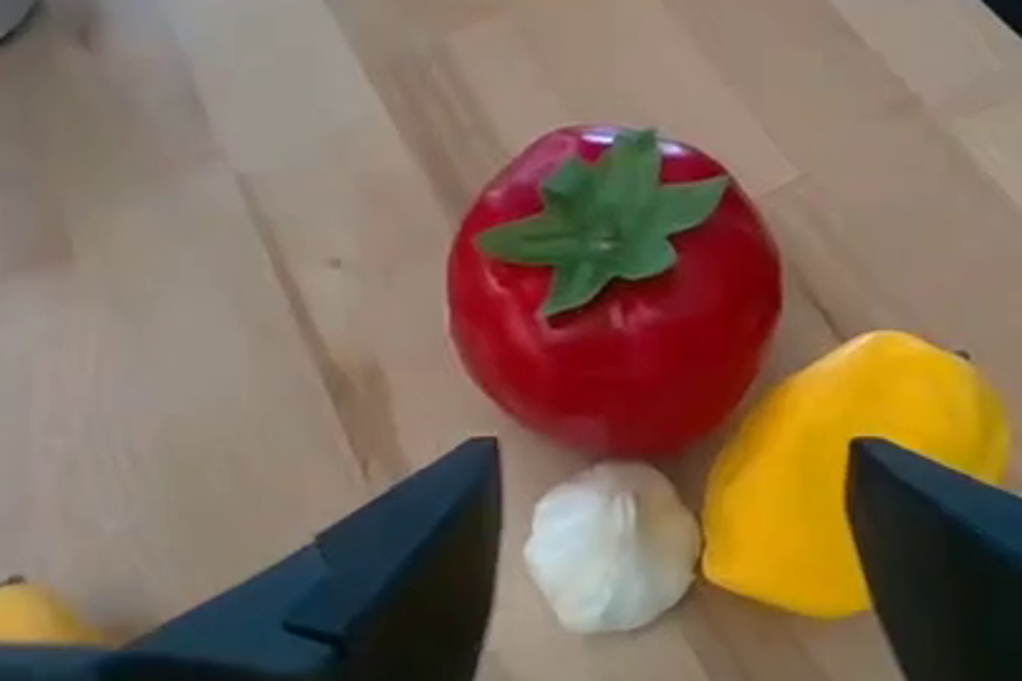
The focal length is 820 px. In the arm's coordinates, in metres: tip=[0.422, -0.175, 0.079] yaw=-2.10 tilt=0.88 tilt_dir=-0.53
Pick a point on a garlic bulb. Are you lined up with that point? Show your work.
Garlic bulb: at (611, 548)
Going straight down, the gripper lands at: (657, 599)
Gap right in the picture ≈ -0.009 m
Gap up in the picture ≈ 0.009 m
Picture right, in the arm's axes = (cos(yaw), sin(yaw)) = (cos(-2.10), sin(-2.10)) = (-0.505, -0.863)
Picture up, in the arm's axes = (-sin(yaw), cos(yaw)) = (0.863, -0.505)
Move = gap right · picture right + gap up · picture up = -0.009 · (-0.505, -0.863) + 0.009 · (0.863, -0.505) = (0.012, 0.003) m
Target = tip + move = (0.422, -0.175) + (0.012, 0.003) = (0.434, -0.172) m
Length of the move = √(0.012² + 0.003²) = 0.012 m
Lined up (within 0.02 m)? 0.012 < 0.02, so yes
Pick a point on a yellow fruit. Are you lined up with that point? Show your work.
Yellow fruit: at (892, 389)
Going straight down, the gripper lands at: (657, 599)
Gap right in the picture ≈ 0.044 m
Gap up in the picture ≈ 0.032 m
Picture right, in the arm's axes = (cos(yaw), sin(yaw)) = (cos(-2.10), sin(-2.10)) = (-0.505, -0.863)
Picture up, in the arm's axes = (-sin(yaw), cos(yaw)) = (0.863, -0.505)
Move = gap right · picture right + gap up · picture up = 0.044 · (-0.505, -0.863) + 0.032 · (0.863, -0.505) = (0.005, -0.054) m
Target = tip + move = (0.422, -0.175) + (0.005, -0.054) = (0.427, -0.229) m
Length of the move = √(0.005² + (-0.054)²) = 0.054 m
Lined up (within 0.02 m)? 0.054 ≥ 0.02, so no
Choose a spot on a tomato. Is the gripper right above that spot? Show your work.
Tomato: at (611, 263)
Going straight down, the gripper lands at: (657, 599)
Gap right in the picture ≈ -0.009 m
Gap up in the picture ≈ 0.047 m
Picture right, in the arm's axes = (cos(yaw), sin(yaw)) = (cos(-2.10), sin(-2.10)) = (-0.505, -0.863)
Picture up, in the arm's axes = (-sin(yaw), cos(yaw)) = (0.863, -0.505)
Move = gap right · picture right + gap up · picture up = -0.009 · (-0.505, -0.863) + 0.047 · (0.863, -0.505) = (0.045, -0.016) m
Target = tip + move = (0.422, -0.175) + (0.045, -0.016) = (0.467, -0.191) m
Length of the move = √(0.045² + (-0.016)²) = 0.048 m
Lined up (within 0.02 m)? 0.048 ≥ 0.02, so no
